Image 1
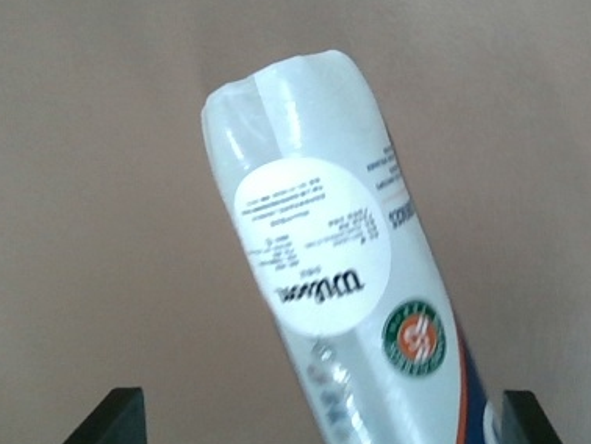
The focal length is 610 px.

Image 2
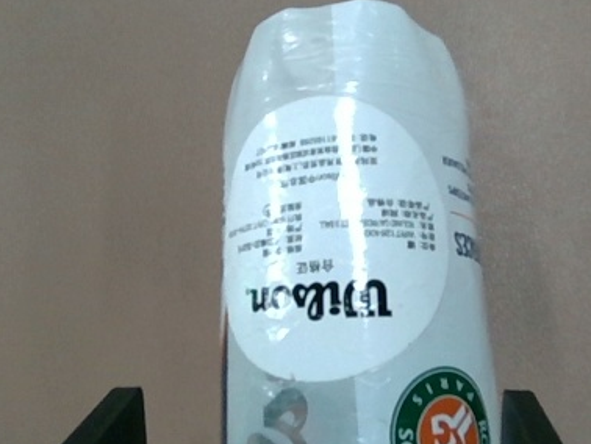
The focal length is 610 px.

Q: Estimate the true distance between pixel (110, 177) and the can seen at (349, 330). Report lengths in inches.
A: 5.9
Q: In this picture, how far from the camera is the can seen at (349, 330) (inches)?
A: 5.3
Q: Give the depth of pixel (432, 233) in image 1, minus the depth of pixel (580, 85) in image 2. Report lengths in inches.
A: 3.2
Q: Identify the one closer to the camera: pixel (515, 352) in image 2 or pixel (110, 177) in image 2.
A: pixel (515, 352) in image 2
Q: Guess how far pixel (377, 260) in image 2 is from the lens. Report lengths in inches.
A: 5.4
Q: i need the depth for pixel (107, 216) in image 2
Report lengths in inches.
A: 9.7
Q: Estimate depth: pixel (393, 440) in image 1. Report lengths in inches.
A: 9.3
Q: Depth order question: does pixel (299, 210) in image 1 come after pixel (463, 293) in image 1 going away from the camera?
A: No.
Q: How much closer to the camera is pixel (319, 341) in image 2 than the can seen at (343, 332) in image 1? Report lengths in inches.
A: 3.8
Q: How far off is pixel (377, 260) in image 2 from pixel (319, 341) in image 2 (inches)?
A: 0.9
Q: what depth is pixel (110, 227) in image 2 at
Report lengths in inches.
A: 9.6
